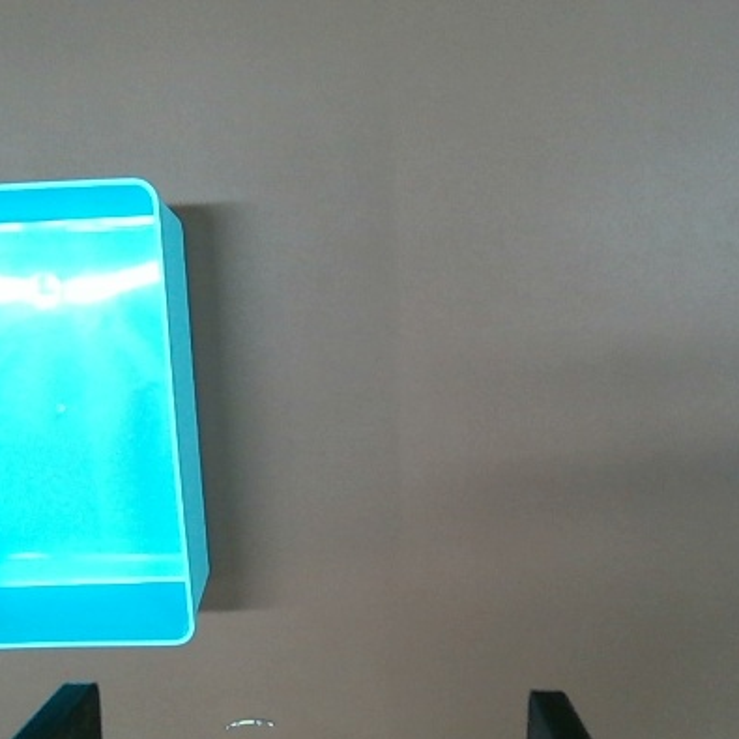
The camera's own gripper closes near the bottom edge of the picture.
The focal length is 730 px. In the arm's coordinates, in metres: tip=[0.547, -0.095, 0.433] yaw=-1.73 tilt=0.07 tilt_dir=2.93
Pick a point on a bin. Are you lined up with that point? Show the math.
Bin: at (180, 431)
Where the gripper would land: (350, 448)
Offset right in the picture ≈ -0.120 m
Offset up in the picture ≈ 0.026 m
Picture right, in the arm's axes = (cos(yaw), sin(yaw)) = (cos(-1.73), sin(-1.73)) = (-0.159, -0.987)
Picture up, in the arm's axes = (-sin(yaw), cos(yaw)) = (0.987, -0.159)
Move = offset right × picture right + offset up × picture up = -0.120 × (-0.159, -0.987) + 0.026 × (0.987, -0.159) = (0.045, 0.114) m
Target = tip + move = (0.547, -0.095) + (0.045, 0.114) = (0.592, 0.019) m
Distance to move = √(0.045² + 0.114²) = 0.123 m
Lined up (within 0.02 m)? 0.123 ≥ 0.02, so no
